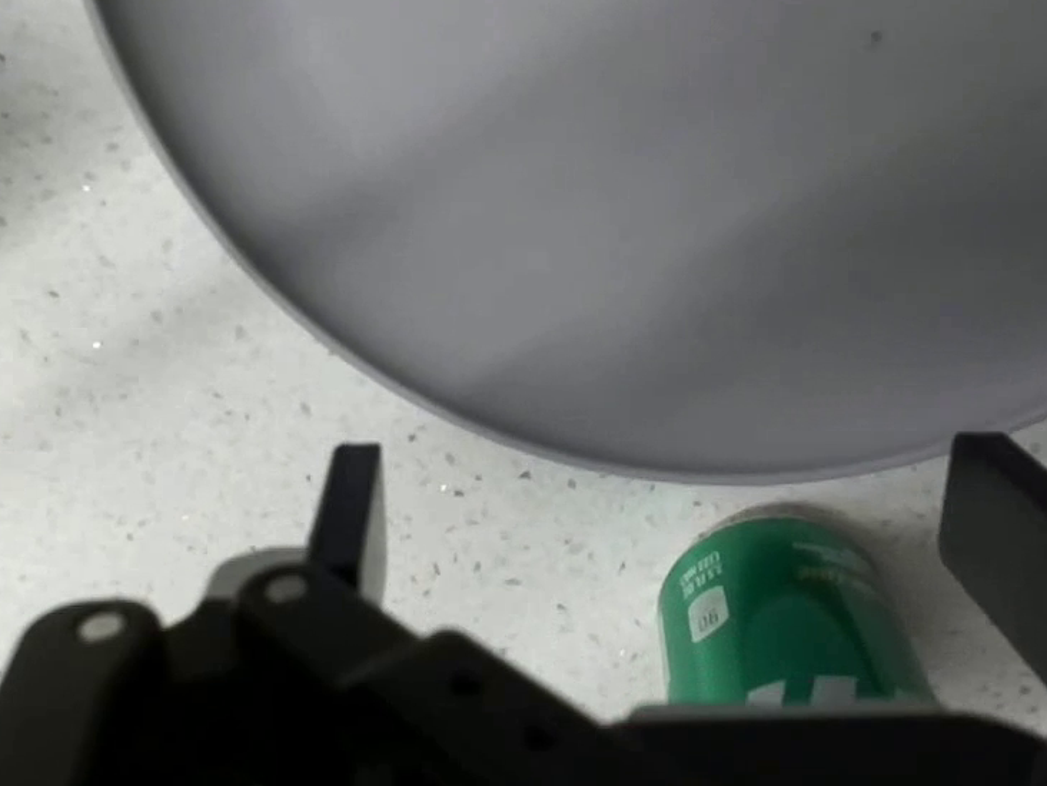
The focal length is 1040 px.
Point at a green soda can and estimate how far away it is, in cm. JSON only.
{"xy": [774, 612], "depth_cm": 22.4}
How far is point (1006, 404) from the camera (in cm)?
23.0
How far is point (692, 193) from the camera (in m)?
0.23
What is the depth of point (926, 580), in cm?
26.7
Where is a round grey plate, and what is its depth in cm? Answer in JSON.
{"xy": [748, 161], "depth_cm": 22.1}
